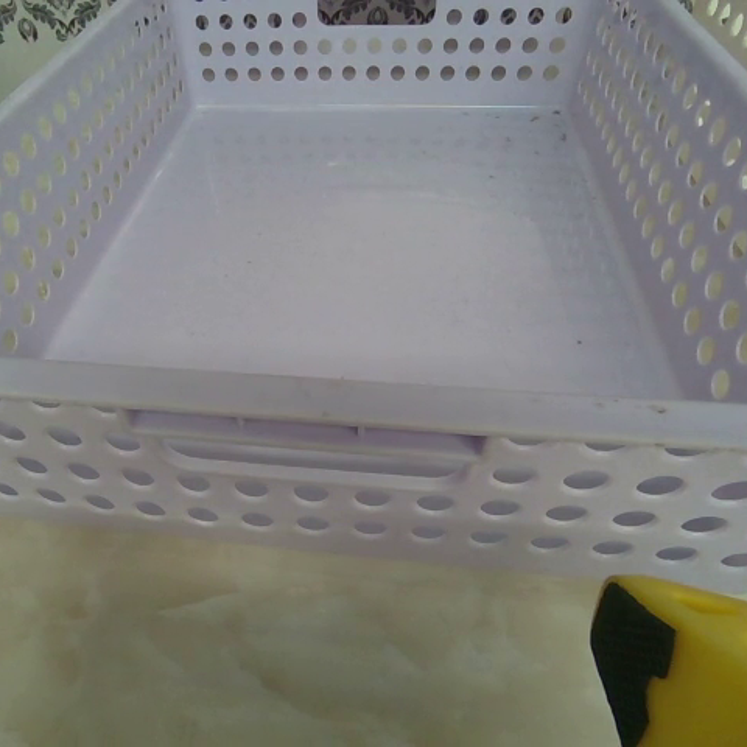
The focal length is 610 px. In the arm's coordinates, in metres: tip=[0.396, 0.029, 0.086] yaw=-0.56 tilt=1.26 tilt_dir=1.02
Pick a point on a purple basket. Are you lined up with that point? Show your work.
Purple basket: pixel (294, 389)
Where the gripper would land, going straight down: (297, 745)
Error right in the picture ≈ 0.001 m
Error up in the picture ≈ 0.036 m
Picture right, in the arm's axes = (cos(yaw), sin(yaw)) = (cos(-0.56), sin(-0.56)) = (0.847, -0.531)
Picture up, in the arm's axes = (-sin(yaw), cos(yaw)) = (0.531, 0.847)
Move = error right × picture right + error up × picture up = 0.001 × (0.847, -0.531) + 0.036 × (0.531, 0.847) = (0.020, 0.030) m
Goal = tip + move = (0.396, 0.029) + (0.020, 0.030) = (0.416, 0.059) m
Distance to move = √(0.020² + 0.030²) = 0.036 m
Lined up (within 0.02 m)? 0.036 ≥ 0.02, so no
